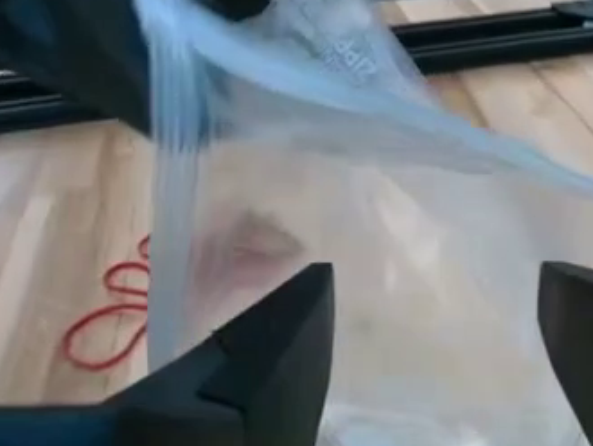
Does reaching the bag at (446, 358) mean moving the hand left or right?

Right

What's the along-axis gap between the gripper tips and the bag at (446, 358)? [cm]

Roughly 16.5 cm

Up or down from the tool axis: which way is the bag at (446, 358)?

Down

